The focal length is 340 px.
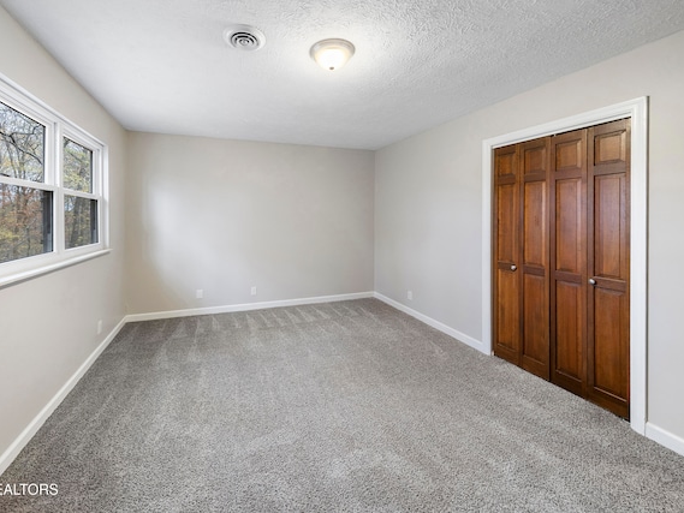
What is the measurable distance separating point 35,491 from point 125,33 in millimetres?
2543

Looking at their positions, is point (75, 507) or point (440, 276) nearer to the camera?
point (75, 507)

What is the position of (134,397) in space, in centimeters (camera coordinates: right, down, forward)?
(-158, 107, 256)

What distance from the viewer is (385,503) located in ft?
5.34

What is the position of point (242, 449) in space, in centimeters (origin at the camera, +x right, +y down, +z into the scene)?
(-59, 114, 200)

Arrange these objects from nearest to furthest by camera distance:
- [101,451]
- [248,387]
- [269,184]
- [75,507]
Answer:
1. [75,507]
2. [101,451]
3. [248,387]
4. [269,184]

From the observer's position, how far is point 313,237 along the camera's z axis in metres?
5.41

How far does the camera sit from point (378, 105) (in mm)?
3369

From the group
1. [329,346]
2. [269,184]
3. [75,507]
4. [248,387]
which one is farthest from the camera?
[269,184]

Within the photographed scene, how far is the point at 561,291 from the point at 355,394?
73.8 inches

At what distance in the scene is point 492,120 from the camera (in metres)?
3.35

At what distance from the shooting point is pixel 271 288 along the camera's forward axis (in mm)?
5186

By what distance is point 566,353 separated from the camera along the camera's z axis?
110 inches

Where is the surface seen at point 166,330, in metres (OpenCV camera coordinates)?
(-2.13, 0.90, 4.09)

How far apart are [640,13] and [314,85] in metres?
2.10

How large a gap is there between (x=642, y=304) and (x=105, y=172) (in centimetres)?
481

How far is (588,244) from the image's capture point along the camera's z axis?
260 centimetres

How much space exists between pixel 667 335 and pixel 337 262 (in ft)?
13.3

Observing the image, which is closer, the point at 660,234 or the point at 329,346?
the point at 660,234

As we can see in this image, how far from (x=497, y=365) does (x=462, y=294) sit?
855 millimetres

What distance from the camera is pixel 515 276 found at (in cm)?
326

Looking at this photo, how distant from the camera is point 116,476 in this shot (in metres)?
1.76

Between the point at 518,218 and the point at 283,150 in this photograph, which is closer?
the point at 518,218
